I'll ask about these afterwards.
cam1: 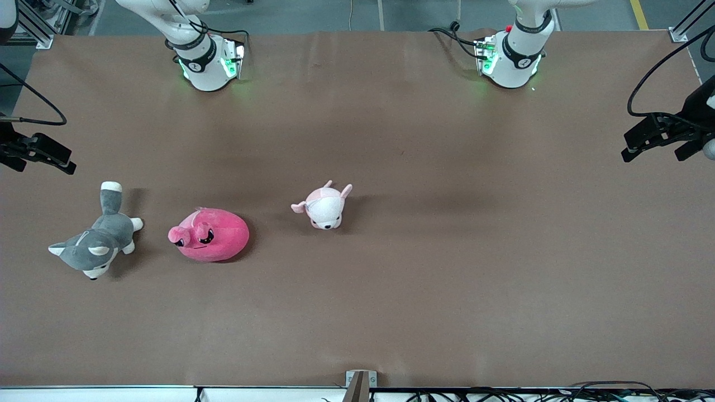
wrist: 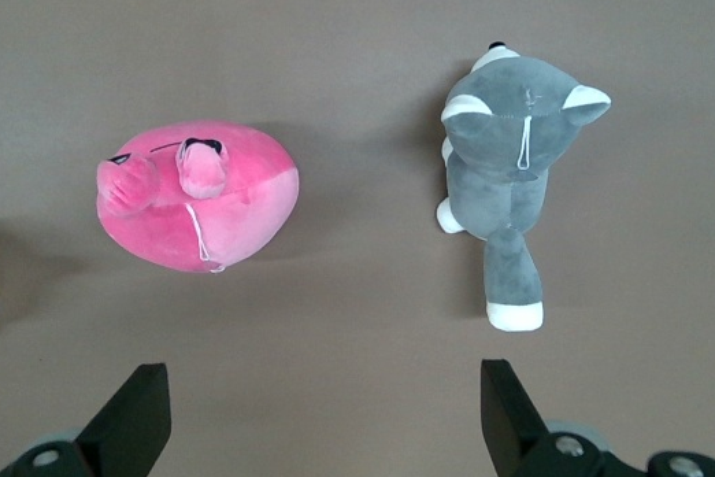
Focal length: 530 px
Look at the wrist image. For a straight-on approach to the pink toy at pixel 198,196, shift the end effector 11 centimetres left and 2 centimetres up.
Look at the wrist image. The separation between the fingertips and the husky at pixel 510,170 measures 35 centimetres.
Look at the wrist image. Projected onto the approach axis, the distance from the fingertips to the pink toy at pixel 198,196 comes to 25 centimetres.
